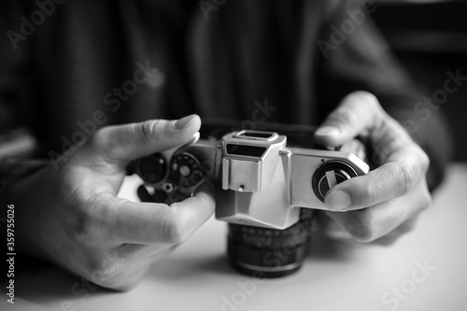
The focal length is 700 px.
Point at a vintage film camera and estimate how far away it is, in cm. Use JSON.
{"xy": [258, 189], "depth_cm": 40.2}
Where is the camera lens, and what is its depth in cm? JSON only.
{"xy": [269, 248], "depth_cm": 44.9}
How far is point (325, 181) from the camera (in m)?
0.41
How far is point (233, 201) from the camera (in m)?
0.42
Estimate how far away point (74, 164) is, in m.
0.44
